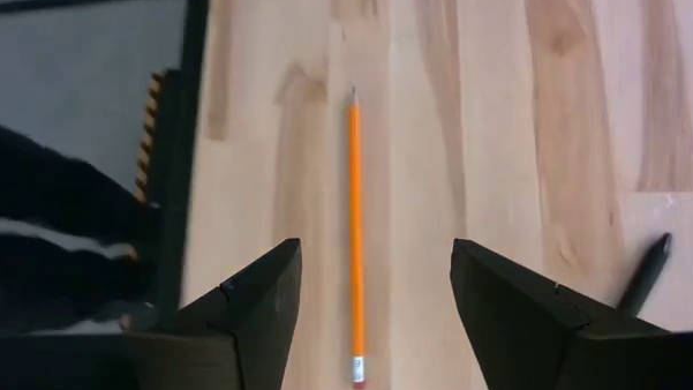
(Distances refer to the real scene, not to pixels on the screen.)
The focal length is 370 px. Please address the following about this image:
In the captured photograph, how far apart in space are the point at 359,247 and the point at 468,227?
70mm

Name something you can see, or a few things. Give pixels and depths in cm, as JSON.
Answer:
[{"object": "black frame rail", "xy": [191, 127], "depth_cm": 28.2}, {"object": "orange pencil", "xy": [355, 235], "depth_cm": 24.4}]

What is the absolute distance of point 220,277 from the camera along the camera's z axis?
0.257 meters

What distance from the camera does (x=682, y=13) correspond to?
23.2cm

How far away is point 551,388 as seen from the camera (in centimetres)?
6.5

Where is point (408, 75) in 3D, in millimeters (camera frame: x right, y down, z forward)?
(43, -83, 258)

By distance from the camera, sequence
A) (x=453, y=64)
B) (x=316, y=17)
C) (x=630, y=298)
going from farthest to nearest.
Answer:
(x=316, y=17) → (x=453, y=64) → (x=630, y=298)

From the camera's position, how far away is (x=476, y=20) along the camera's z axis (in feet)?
0.841

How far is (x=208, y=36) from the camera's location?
29.5 cm

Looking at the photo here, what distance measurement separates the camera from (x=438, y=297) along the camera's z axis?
0.757ft

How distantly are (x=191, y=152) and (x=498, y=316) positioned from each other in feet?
0.830

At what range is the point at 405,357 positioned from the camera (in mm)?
228

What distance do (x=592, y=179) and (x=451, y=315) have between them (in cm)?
11.9

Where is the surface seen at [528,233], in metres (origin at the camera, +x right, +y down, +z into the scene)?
(0.111, 0.023, 0.227)

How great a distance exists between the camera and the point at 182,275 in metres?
0.263

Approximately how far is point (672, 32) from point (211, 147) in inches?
12.38

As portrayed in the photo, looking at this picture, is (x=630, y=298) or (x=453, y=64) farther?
(x=453, y=64)

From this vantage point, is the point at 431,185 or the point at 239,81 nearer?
the point at 431,185
